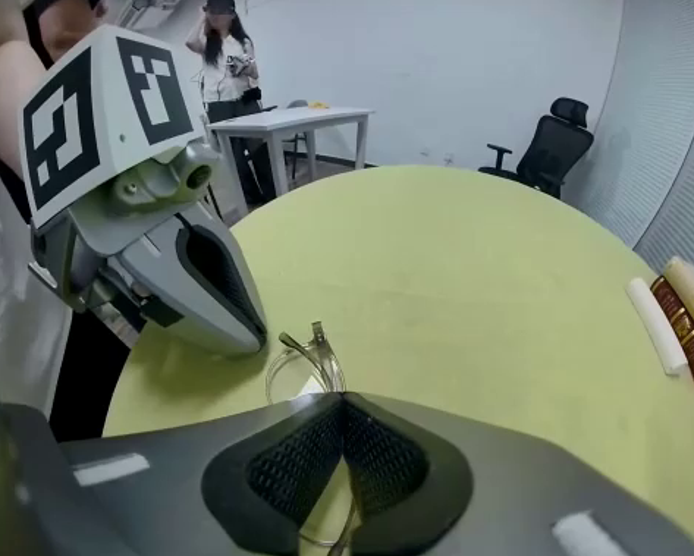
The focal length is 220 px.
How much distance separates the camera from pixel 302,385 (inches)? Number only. 5.7
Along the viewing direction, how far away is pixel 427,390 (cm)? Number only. 14.4
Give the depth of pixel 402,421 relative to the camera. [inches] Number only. 2.9
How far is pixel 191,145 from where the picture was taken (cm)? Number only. 9.6
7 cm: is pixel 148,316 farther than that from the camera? yes
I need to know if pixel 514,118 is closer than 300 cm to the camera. yes
